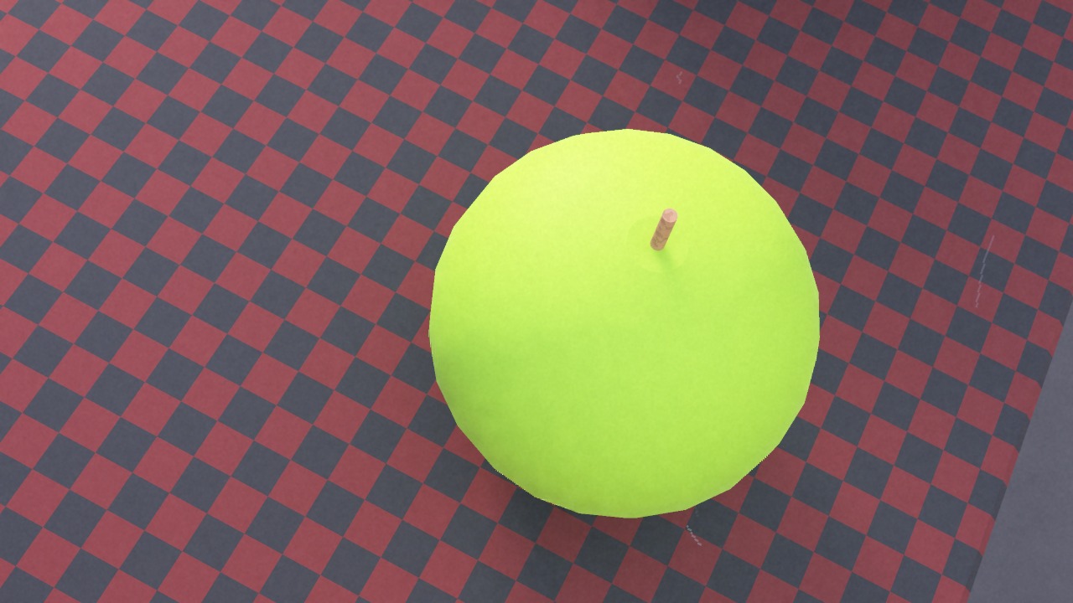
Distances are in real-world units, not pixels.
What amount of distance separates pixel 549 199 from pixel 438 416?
6.7 centimetres

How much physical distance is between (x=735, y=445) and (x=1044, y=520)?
94.7cm

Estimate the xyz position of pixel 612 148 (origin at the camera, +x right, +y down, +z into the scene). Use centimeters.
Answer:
(1.3, -2.7, 22.4)

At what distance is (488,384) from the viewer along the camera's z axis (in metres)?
0.216

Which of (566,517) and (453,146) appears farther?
(453,146)

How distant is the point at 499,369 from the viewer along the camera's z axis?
21.4cm

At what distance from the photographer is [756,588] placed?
25.7 cm

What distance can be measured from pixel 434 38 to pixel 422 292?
6.7 centimetres

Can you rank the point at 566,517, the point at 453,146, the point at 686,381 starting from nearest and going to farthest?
the point at 686,381
the point at 566,517
the point at 453,146

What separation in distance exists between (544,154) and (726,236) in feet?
0.122

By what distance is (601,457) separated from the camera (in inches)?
8.37

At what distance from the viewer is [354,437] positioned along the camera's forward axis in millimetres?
261

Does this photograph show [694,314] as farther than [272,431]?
No

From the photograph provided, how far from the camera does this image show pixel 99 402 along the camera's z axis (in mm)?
258

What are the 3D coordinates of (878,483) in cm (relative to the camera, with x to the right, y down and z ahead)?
(7.2, 3.9, 26.9)

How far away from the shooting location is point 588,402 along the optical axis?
0.683 feet

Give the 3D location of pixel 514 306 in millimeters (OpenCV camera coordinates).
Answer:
(-4, 1, 211)

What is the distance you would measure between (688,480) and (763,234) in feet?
0.145

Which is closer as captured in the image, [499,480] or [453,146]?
[499,480]

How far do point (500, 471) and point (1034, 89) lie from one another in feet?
0.580

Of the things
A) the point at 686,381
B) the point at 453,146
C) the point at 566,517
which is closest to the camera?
the point at 686,381

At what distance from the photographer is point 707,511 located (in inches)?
10.35

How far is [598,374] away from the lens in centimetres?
20.7
